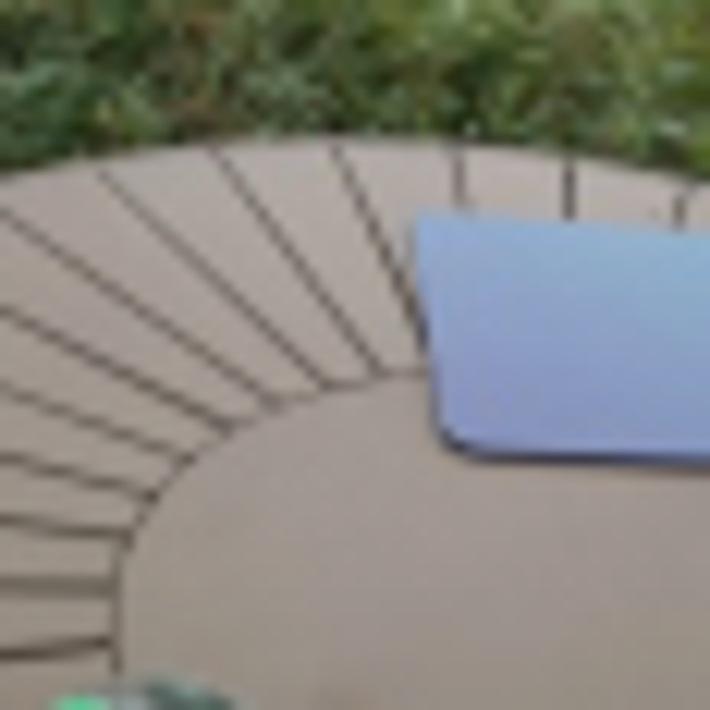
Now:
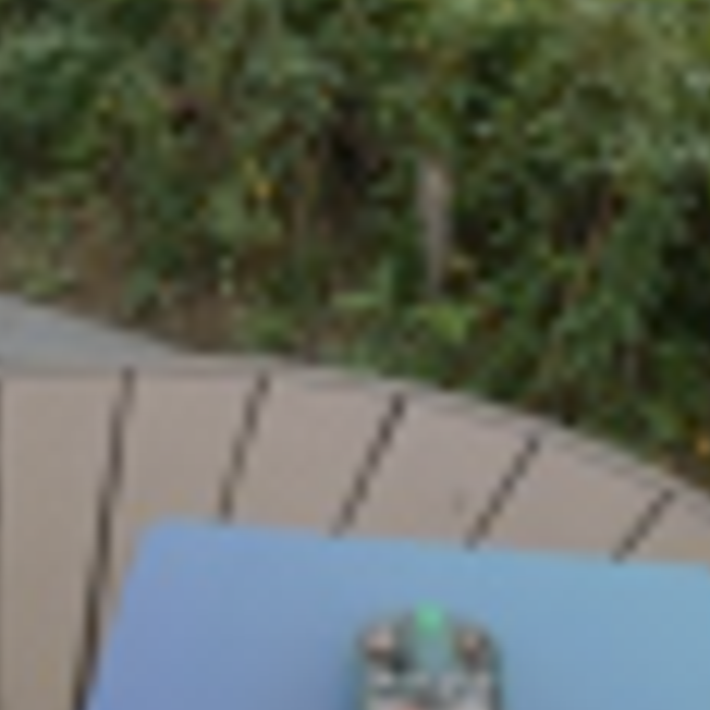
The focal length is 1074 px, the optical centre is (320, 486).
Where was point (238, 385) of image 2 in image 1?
[436, 158]
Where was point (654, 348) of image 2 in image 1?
hidden
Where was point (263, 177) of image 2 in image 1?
hidden
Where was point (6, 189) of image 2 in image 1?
out of view
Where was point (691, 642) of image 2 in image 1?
out of view
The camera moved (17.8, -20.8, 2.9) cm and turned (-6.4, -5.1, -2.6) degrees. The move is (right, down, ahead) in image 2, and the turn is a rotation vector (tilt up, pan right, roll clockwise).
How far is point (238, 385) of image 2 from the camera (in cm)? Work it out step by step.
Same point in image 1: (436, 158)
Lens distortion: too large to triangulate
Depth ≈ 56.1 cm
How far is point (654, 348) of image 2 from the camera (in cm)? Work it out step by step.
Same point in image 1: hidden, so can't triangulate
Depth ≈ 158.8 cm
